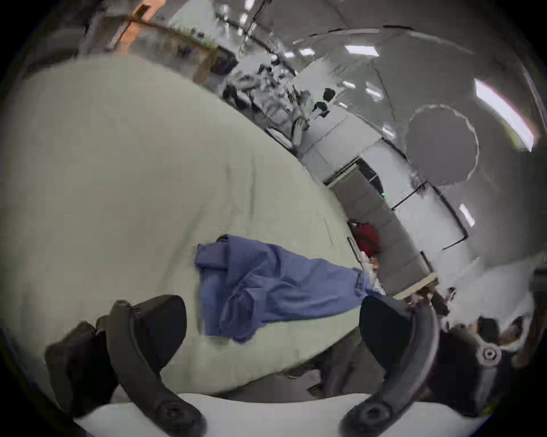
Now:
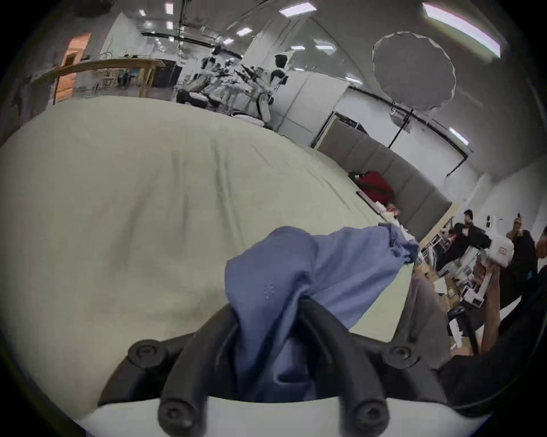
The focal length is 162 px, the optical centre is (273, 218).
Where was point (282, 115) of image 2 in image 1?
[311, 144]
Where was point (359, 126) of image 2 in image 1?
[376, 178]
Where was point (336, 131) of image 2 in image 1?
[352, 178]
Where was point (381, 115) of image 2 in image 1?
[401, 173]
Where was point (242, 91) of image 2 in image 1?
[284, 108]
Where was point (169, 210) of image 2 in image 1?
[221, 204]
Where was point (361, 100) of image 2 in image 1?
[388, 152]
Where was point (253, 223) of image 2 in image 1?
[266, 232]
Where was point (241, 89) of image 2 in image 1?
[283, 105]
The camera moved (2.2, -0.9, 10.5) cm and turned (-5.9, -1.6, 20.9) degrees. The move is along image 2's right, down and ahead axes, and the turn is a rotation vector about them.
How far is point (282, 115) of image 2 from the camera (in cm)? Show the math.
In image 1: (311, 144)
Lens distortion: too large to triangulate
Depth ≈ 309.8 cm
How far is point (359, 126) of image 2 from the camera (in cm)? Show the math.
In image 1: (376, 178)
Lens distortion: too large to triangulate
Depth ≈ 340.4 cm
